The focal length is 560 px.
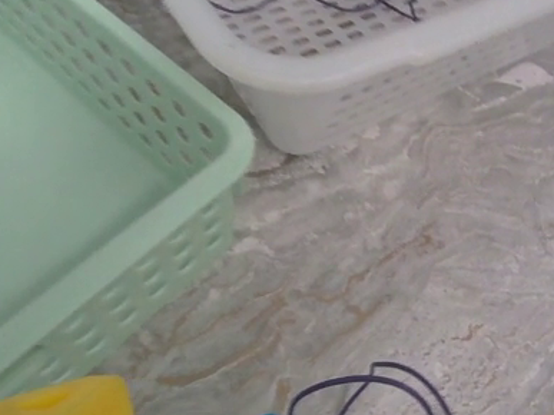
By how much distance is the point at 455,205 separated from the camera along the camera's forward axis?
10.91 inches

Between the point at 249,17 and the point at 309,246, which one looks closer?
the point at 309,246

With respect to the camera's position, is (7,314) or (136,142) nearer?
(7,314)

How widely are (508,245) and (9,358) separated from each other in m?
0.214

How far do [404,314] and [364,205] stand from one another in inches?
2.30

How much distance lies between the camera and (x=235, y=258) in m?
0.264

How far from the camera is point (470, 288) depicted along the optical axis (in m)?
0.255

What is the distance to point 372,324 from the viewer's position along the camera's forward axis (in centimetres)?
24.7

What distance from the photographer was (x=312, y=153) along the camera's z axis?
29.2 cm

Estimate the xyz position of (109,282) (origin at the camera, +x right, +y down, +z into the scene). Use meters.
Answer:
(-0.048, 0.022, 0.171)

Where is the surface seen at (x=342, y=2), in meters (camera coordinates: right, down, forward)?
(0.041, -0.127, 0.341)

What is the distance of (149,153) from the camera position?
277 millimetres

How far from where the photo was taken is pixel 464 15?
194 millimetres

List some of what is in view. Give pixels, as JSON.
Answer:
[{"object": "looped dark purple-black cable", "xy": [384, 379]}]

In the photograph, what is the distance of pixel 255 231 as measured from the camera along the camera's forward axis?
0.270 m

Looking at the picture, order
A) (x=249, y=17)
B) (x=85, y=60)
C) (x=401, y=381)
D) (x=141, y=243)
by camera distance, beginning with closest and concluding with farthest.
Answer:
(x=141, y=243) < (x=401, y=381) < (x=85, y=60) < (x=249, y=17)

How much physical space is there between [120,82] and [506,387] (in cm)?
20.9

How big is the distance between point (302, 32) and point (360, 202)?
0.377 ft
